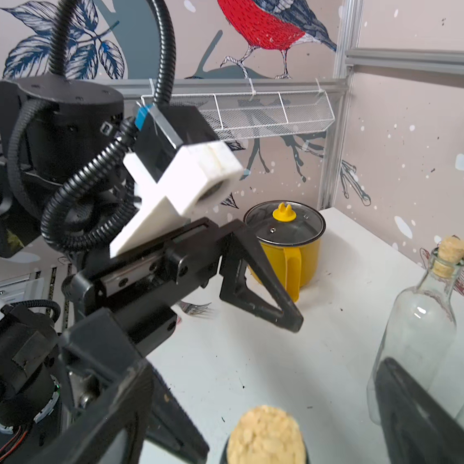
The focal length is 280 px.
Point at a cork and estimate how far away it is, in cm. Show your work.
Location: (265, 435)
Edge pixels: (230, 434), (302, 434)
Size in pixels = 302 − 230 = 72 px
Actual size ≈ 2.1 cm
Distance = focal length × actual size ÷ size in pixels = 280 × 2.1 ÷ 72 = 8.2 cm
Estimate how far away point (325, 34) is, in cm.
71.1
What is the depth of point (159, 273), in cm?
18.1
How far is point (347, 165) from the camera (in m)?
0.854
